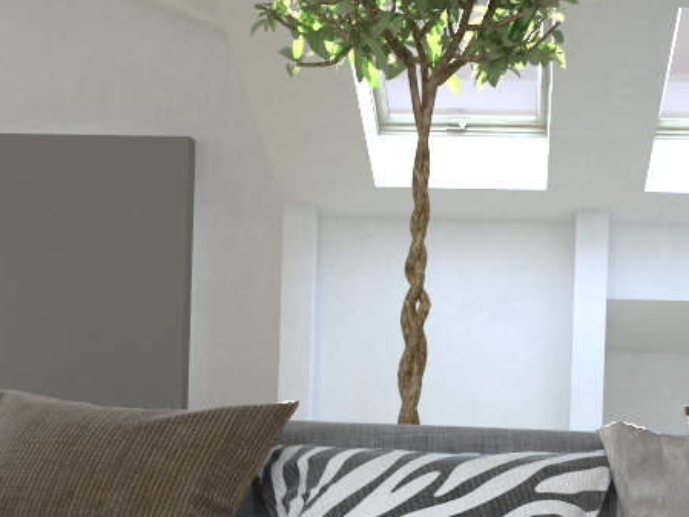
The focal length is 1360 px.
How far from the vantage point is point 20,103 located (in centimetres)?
1011

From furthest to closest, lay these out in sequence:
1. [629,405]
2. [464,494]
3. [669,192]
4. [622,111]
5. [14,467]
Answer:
[629,405], [669,192], [622,111], [14,467], [464,494]

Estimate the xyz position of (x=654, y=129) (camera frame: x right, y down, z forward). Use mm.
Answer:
(1723, -712, 7583)

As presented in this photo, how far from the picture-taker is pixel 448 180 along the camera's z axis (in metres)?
8.40

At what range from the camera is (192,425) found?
205 centimetres

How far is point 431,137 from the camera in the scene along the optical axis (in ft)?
27.6

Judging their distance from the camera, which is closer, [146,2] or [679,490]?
[679,490]

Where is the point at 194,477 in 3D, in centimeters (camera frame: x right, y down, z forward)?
(-22, 32, 199)

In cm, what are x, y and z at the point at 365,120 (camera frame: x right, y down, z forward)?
(13, -79, 790)

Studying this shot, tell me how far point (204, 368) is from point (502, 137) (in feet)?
9.40

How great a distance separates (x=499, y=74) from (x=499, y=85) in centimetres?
554

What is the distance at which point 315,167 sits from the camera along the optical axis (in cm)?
831

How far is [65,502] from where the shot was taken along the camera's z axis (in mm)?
1959

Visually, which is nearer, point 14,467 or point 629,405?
point 14,467

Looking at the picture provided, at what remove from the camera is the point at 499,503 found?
6.19 feet

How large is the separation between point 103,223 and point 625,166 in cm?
372

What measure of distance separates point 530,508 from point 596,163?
6263mm

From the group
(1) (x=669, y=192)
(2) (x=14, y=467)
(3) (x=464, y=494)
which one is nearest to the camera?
(3) (x=464, y=494)

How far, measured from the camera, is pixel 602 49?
6.94 metres

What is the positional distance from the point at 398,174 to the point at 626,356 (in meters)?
2.23

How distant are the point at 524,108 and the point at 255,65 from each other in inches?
70.2

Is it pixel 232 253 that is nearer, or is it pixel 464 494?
pixel 464 494

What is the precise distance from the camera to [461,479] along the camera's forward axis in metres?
1.93
